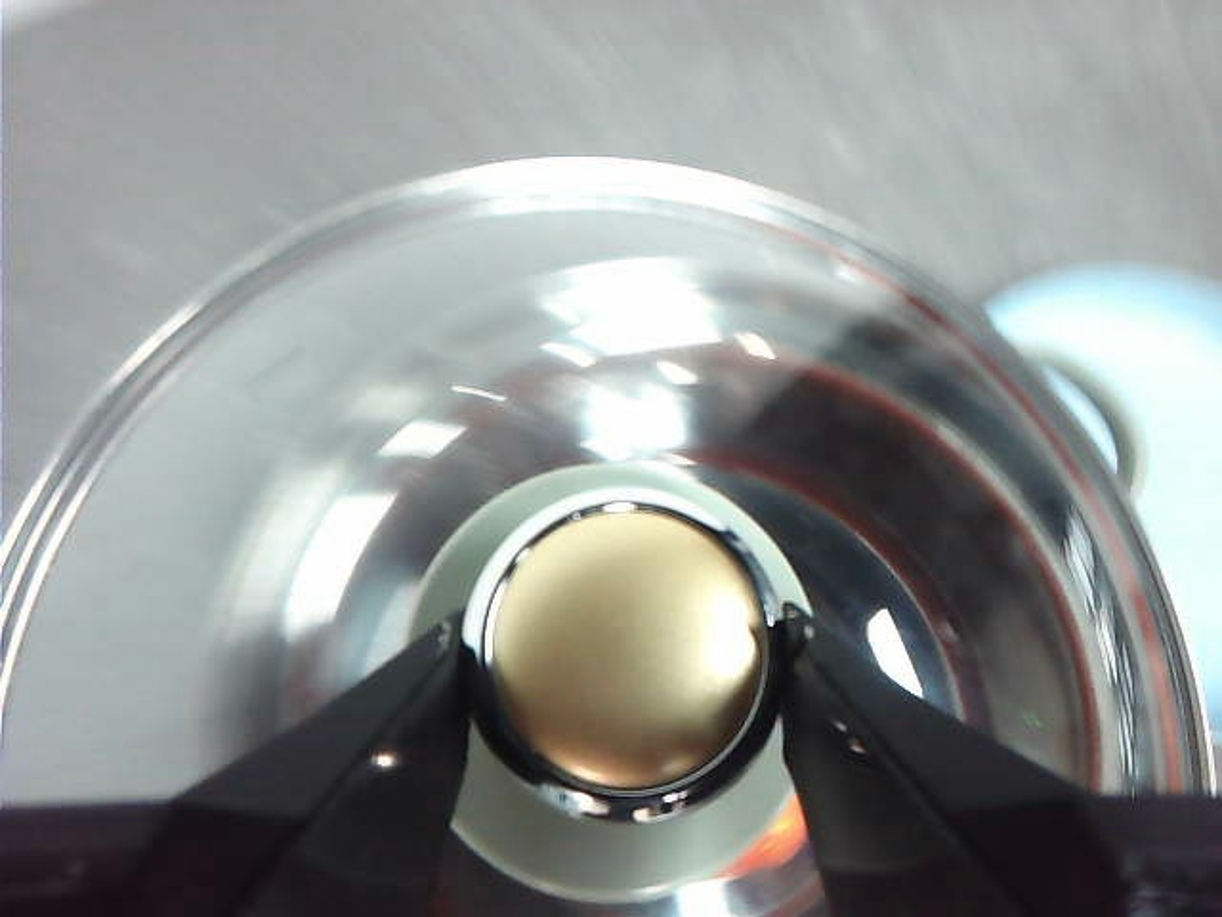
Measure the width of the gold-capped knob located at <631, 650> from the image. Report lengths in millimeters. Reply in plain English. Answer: The real-world width of the gold-capped knob located at <631, 650> is close to 36 mm.
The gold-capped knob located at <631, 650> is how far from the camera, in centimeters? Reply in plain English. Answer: The depth of the gold-capped knob located at <631, 650> is 11.3 cm.
